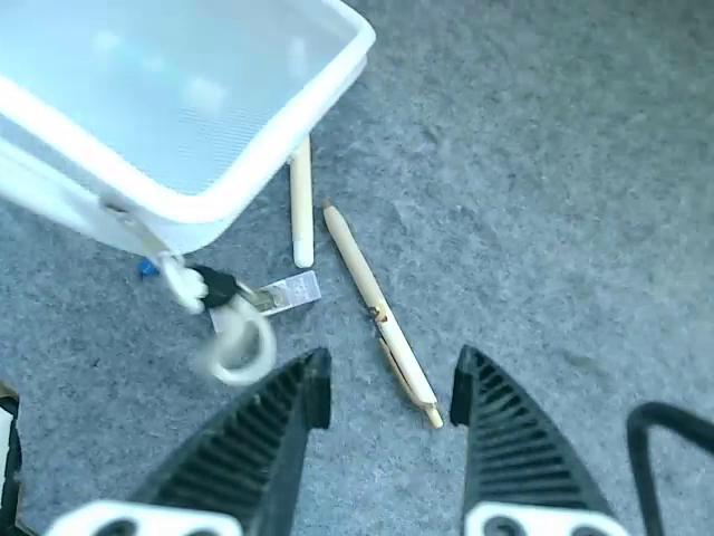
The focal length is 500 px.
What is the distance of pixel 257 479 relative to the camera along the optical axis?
86 mm

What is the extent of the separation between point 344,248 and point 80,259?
14.8 cm

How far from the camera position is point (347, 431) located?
27.8 cm

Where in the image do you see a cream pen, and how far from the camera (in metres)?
(374, 307), 0.282 metres

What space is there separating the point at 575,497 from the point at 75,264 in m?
0.286

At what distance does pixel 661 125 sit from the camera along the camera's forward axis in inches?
12.77

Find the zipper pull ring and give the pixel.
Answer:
(237, 347)

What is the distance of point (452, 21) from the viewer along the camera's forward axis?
32.6 centimetres

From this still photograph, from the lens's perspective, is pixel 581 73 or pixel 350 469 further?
pixel 581 73

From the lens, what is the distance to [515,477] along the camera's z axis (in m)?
0.086

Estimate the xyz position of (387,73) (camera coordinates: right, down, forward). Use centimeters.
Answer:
(1.1, -12.3, 31.6)

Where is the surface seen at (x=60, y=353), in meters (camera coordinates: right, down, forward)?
(-0.169, 0.046, 0.275)

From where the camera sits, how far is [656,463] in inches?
11.32

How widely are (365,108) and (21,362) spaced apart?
241 millimetres

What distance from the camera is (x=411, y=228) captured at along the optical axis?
29.9cm

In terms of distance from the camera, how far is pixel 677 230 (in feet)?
1.029

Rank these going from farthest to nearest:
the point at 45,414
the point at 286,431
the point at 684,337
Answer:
1. the point at 684,337
2. the point at 45,414
3. the point at 286,431

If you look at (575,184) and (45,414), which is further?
(575,184)

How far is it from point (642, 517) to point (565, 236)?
0.541ft
